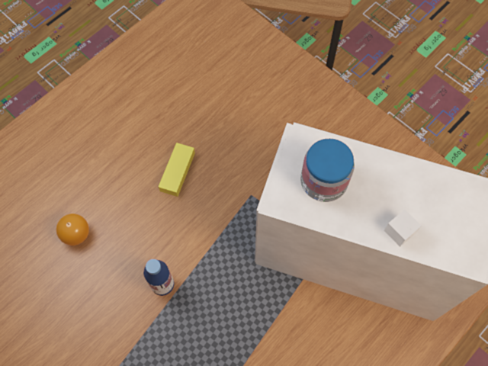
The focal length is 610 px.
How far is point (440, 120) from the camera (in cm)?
236.6
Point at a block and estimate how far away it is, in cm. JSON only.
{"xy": [177, 169], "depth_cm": 150.3}
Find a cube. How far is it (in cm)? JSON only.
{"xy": [402, 228], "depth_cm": 106.6}
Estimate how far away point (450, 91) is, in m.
2.42
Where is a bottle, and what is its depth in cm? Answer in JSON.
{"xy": [158, 277], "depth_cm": 129.9}
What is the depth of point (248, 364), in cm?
134.8
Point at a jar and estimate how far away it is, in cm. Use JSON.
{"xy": [327, 170], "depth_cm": 105.0}
